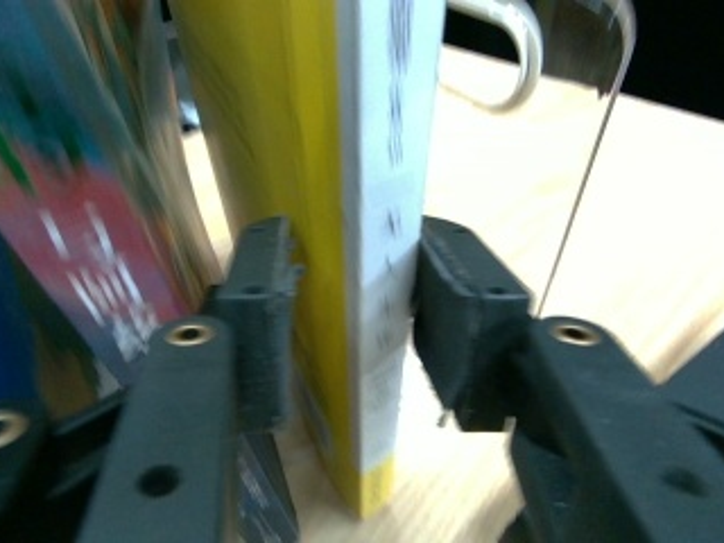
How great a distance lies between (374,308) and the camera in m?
0.10

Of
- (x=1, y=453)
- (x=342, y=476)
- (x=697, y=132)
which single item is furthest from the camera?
(x=697, y=132)

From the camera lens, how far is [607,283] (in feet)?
0.87

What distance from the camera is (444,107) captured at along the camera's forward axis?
1.332ft

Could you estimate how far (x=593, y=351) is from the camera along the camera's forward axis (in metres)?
0.07

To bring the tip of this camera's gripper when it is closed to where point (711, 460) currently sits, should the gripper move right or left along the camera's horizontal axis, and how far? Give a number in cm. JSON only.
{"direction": "right", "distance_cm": 3.7}

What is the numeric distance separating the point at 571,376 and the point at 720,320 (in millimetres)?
231

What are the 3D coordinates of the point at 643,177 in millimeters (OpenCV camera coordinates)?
(182, -61, 333)

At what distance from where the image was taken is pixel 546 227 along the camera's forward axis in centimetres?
29.8

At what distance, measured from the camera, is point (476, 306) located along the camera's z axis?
80 mm

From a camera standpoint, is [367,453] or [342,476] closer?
[367,453]

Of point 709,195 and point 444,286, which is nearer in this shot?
point 444,286

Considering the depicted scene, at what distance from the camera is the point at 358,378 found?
0.362 feet

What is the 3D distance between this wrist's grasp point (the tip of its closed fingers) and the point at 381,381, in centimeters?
2.5

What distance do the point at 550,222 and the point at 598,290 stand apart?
5.6 cm

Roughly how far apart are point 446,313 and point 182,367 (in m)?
0.05

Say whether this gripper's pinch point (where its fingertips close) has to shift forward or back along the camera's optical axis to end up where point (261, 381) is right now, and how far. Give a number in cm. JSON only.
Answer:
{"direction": "back", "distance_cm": 2.9}

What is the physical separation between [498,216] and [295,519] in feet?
0.69

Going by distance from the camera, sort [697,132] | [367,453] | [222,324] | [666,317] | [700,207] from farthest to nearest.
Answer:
1. [697,132]
2. [700,207]
3. [666,317]
4. [367,453]
5. [222,324]

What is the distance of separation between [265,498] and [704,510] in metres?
0.11

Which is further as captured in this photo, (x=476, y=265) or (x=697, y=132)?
(x=697, y=132)

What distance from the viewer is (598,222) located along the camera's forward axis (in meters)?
0.30

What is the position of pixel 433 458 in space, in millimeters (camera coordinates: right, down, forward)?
(28, 74, 199)

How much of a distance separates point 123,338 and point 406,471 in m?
0.15

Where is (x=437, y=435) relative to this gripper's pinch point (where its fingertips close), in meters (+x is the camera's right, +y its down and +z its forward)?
(0.031, 0.066, 0.093)

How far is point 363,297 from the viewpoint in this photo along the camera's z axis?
9.5 cm

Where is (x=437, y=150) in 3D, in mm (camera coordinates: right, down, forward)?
(54, -87, 360)
